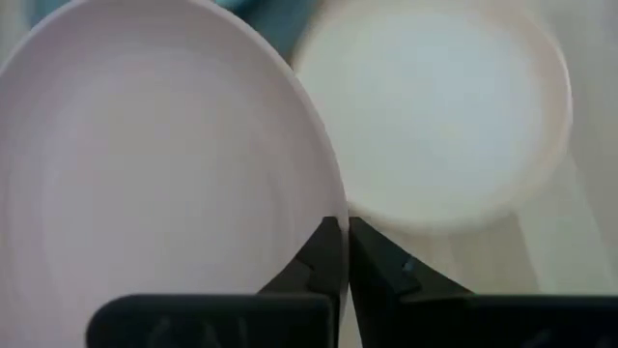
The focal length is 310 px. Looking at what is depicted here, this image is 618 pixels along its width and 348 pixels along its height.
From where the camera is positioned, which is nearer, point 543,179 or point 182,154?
point 182,154

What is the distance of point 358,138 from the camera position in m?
0.21

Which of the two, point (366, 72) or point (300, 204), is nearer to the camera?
point (300, 204)

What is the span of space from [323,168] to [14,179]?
0.14 metres

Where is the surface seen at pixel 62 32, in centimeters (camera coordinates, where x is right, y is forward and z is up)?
(-9.9, 12.3, 5.7)

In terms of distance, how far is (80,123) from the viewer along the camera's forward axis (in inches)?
5.38

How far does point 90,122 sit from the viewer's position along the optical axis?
13.6 cm

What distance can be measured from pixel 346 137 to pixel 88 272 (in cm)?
16.1

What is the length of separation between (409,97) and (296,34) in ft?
0.31

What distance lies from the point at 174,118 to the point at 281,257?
0.240 feet

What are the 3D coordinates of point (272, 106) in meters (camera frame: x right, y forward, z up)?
(-0.014, 0.120, 0.026)

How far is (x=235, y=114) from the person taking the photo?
0.13m

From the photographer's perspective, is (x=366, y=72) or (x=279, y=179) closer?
(x=279, y=179)

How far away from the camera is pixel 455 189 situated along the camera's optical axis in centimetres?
20.1

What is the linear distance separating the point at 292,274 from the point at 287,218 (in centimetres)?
5.8

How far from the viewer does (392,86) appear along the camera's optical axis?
215mm

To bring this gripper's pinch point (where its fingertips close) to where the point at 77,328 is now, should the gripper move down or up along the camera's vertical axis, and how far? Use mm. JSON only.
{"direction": "down", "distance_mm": 49}

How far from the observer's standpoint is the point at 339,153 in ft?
0.70

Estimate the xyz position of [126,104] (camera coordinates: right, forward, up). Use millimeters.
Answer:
(-79, 133, 30)

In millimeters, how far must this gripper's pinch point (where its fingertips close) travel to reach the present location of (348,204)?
101

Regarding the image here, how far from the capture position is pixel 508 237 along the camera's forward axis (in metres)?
0.19

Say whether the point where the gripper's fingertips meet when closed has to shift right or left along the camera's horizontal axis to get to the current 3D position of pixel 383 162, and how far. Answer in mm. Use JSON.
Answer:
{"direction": "right", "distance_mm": 39}

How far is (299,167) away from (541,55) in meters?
0.19

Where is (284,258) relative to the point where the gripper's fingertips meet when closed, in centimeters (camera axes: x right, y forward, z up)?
(-2.1, 1.4, -1.5)

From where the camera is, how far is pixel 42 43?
124 millimetres
